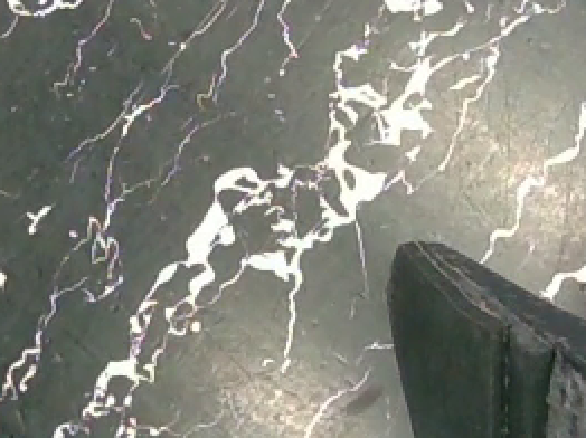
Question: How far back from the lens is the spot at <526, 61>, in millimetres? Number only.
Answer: 376

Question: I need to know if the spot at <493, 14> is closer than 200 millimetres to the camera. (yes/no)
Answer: No

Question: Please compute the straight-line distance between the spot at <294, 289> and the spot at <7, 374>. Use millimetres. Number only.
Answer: 143

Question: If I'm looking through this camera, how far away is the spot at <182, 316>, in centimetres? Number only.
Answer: 39.7

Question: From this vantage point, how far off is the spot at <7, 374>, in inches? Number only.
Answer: 16.1

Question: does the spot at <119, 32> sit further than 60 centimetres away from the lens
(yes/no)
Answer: No

